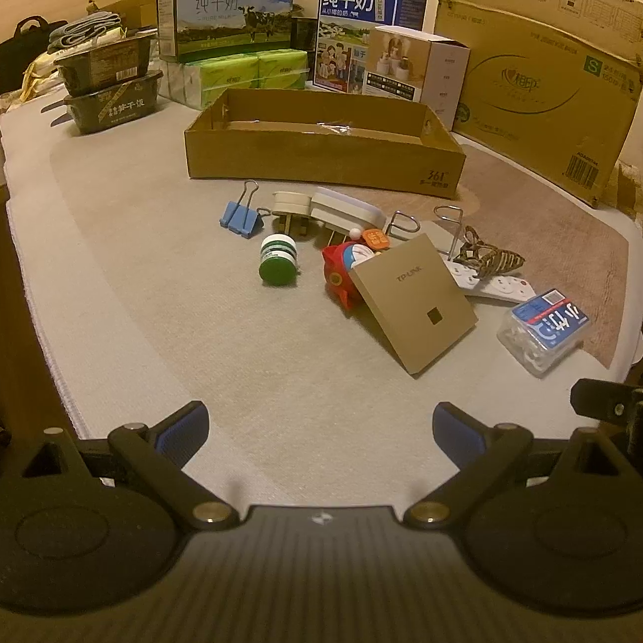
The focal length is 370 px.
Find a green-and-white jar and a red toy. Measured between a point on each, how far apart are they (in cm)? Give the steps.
Green-and-white jar: at (277, 259), depth: about 28.7 cm
Red toy: at (339, 278), depth: about 27.9 cm
Difference across the image: about 5.0 cm
Depth difference = 28.7 - 27.9 = 0.8 cm
Total distance = sqrt(difference across the image^2 + depth difference^2) = sqrt(5.0^2 + 0.8^2) = 5.1 cm
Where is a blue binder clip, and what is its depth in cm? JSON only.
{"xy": [240, 221], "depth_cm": 34.4}
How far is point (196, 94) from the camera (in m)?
0.580
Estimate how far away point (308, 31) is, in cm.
67.1
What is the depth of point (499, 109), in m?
0.534
